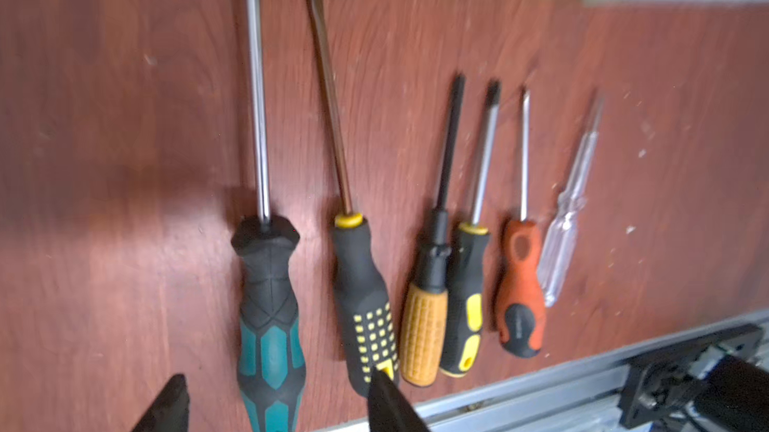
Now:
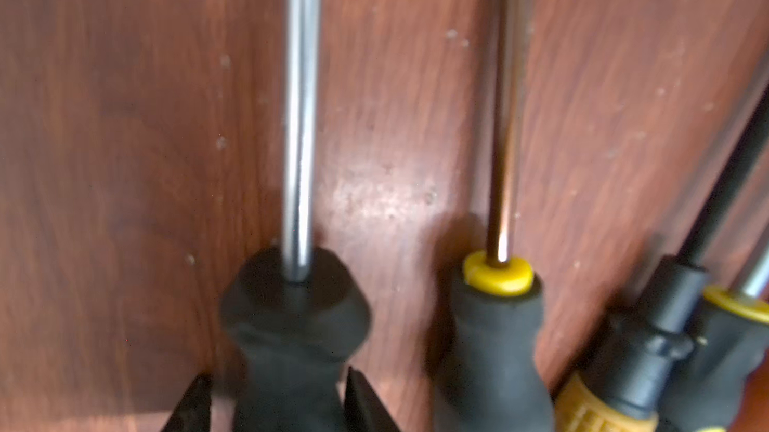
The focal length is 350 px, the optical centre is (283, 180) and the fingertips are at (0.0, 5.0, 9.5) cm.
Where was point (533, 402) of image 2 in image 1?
[373, 279]
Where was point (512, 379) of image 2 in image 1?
[362, 268]
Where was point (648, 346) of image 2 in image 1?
[431, 252]
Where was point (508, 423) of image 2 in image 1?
[363, 291]
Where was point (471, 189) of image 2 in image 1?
[332, 183]
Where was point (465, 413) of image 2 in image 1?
[344, 292]
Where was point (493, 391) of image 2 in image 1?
[354, 277]
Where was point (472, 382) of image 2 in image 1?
[345, 276]
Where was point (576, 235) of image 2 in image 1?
[389, 202]
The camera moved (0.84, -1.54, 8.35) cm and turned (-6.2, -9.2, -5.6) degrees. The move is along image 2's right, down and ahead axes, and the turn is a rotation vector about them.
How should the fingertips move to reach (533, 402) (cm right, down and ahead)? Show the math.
In image 1: (373, 279)
Lens distortion: small
Corrected for the turn = (373, 279) rotated by (6.2, 9.2, 5.6) degrees = (424, 255)
Shift in y = 255 - 402 = -147 px
Pixels from centre = 255 - 180 = 75 px
Depth = (focal length × move down - pixels from centre × move ahead) / shift = (350 × (-1.54) - 75 × 8.35) / (-147) = (-539 - 626.25) / (-147) = -1165.25 / (-147) = 7.9 cm
Right of the camera ≈ 5.6 cm
Down from the camera ≈ 4.7 cm
From the fingertips = (right, down, depth) - fingertips = (5.6, 4.7, 7.9) - (0.0, 5.0, 9.5) = (5.6, -0.3, -1.6) cm
Between the fingers? no
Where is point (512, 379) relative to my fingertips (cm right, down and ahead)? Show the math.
In image 1: (362, 268)
Lens distortion: small
Corrected for the turn = (362, 268) rotated by (6.2, 9.2, 5.6) degrees = (414, 242)
Shift in y = 242 - 379 = -137 px
Pixels from centre = 242 - 180 = 62 px
Depth = (focal length × move down - pixels from centre × move ahead) / shift = (350 × (-1.54) - 62 × 8.35) / (-137) = (-539 - 517.7) / (-137) = -1056.7 / (-137) = 7.7 cm
Right of the camera ≈ 5.1 cm
Down from the camera ≈ 4.1 cm
From the fingertips = (right, down, depth) - fingertips = (5.1, 4.1, 7.7) - (0.0, 5.0, 9.5) = (5.1, -0.9, -1.8) cm
Between the fingers? no
